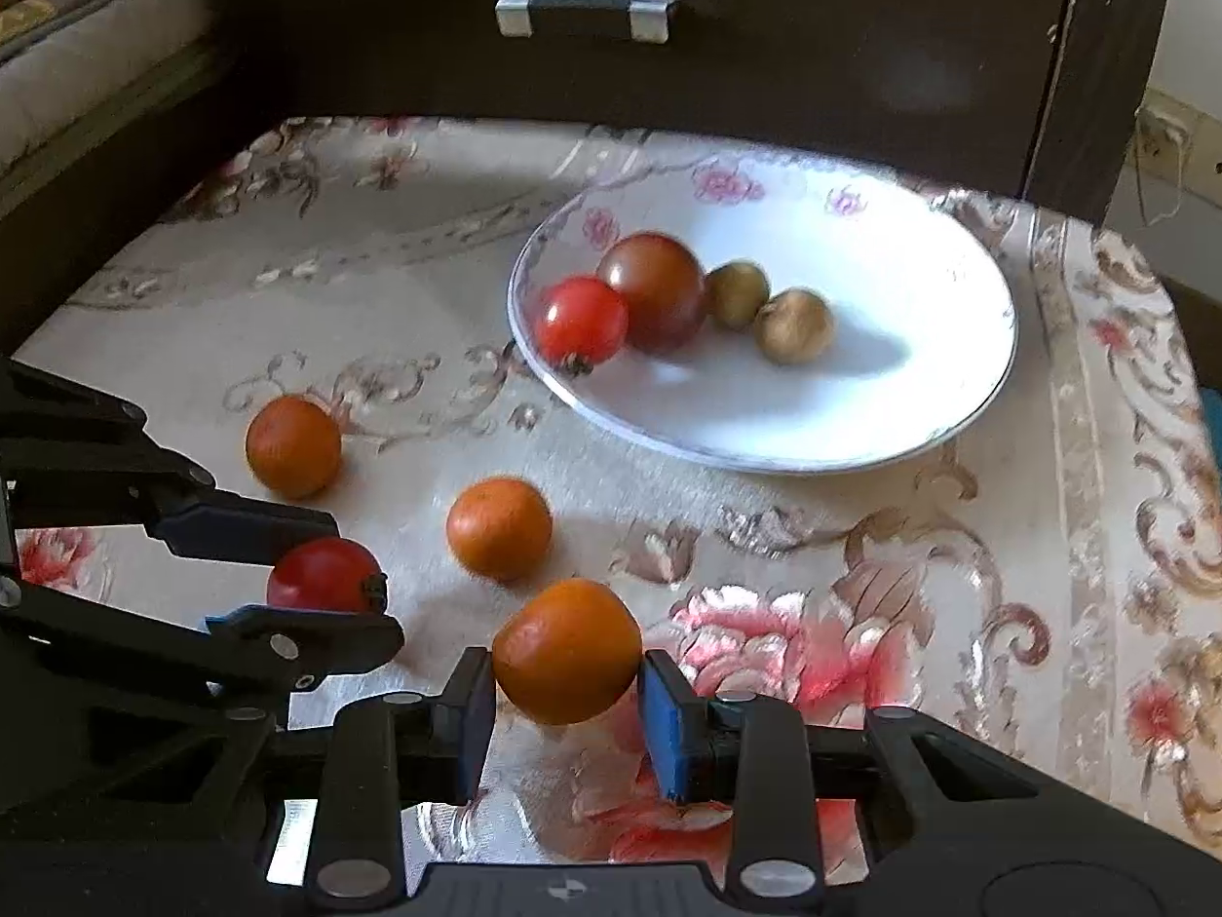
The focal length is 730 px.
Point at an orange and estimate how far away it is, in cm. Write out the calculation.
Location: (569, 650)
Endpoints: (516, 704), (622, 604)
Size in the image = √((622 - 516)² + (704 - 604)²) = 146 px
Real size ≈ 2.9 cm
Distance from the camera = focal length × real size / size in the image = 730 × 2.9 / 146 = 14.5 cm
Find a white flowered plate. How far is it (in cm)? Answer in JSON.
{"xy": [921, 351], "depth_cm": 23.9}
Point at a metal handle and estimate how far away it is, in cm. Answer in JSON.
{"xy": [526, 13], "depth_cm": 30.4}
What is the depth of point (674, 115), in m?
0.336
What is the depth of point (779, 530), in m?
0.215
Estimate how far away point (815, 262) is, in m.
0.279
